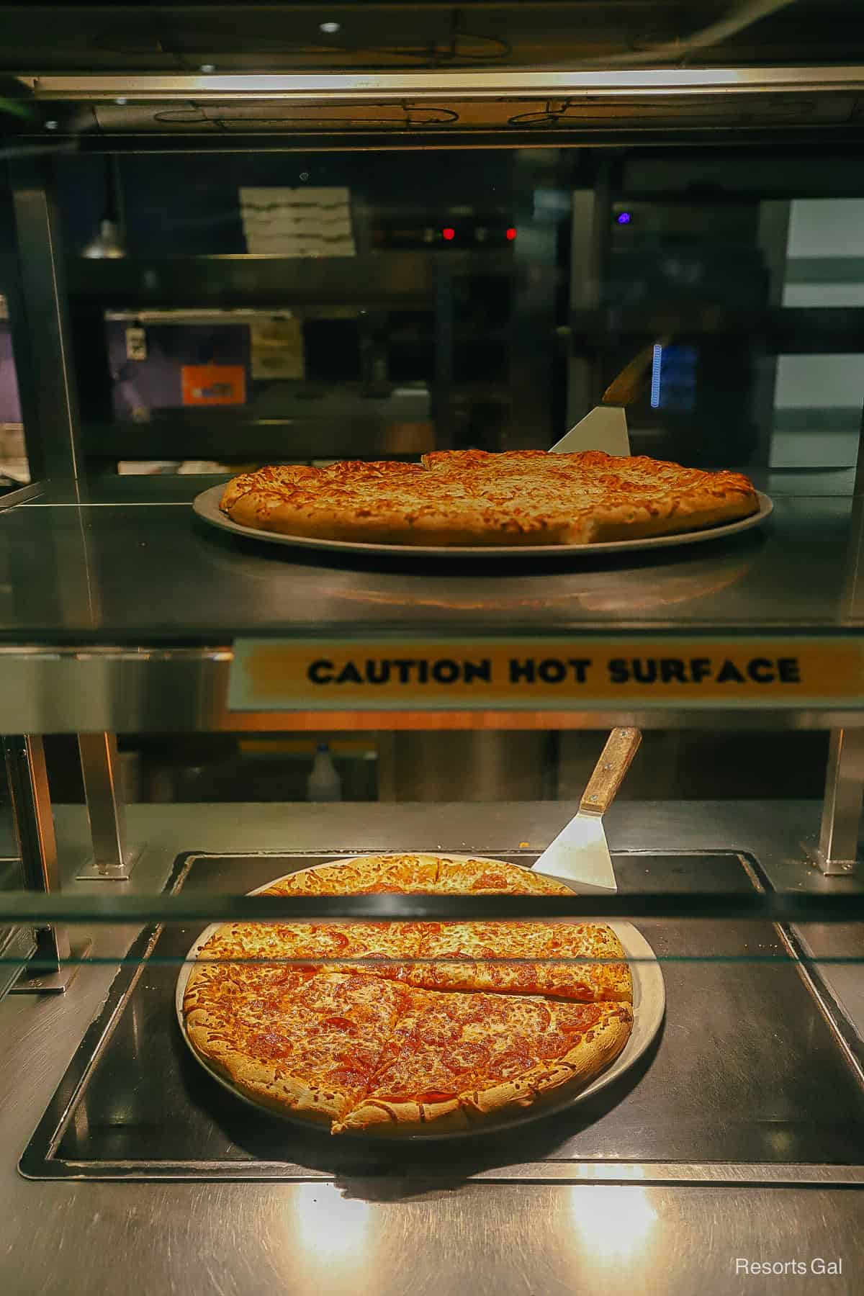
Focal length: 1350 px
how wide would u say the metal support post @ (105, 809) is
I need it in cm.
Something like 4.2 cm.
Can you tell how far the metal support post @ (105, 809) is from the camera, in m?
It's 1.492 m away.
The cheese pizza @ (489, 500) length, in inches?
close to 16.8 in
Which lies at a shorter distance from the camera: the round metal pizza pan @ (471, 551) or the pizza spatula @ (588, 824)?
Should be the round metal pizza pan.
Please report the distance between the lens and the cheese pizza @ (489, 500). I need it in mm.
I'd say 1061 mm.
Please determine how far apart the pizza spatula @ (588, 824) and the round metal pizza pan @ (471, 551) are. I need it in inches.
Approximately 21.9 in.
